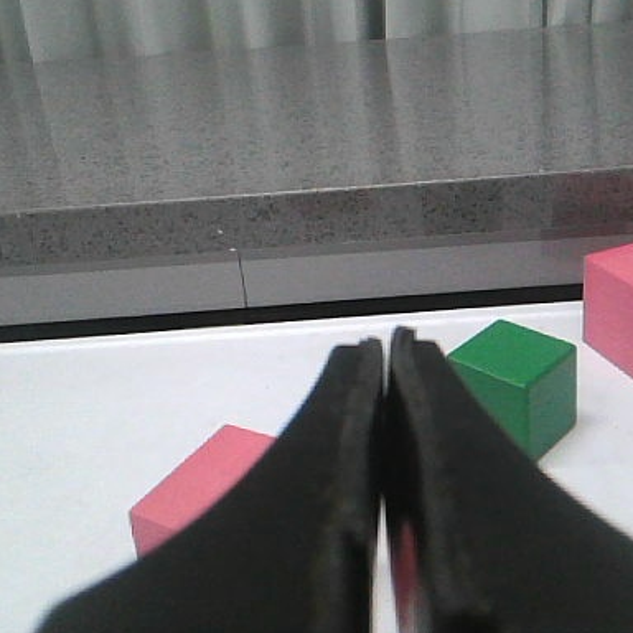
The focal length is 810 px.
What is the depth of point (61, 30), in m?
1.155
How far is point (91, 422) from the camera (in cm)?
47.3
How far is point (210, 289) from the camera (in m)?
0.561
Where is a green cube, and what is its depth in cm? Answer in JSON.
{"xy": [520, 371], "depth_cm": 39.5}
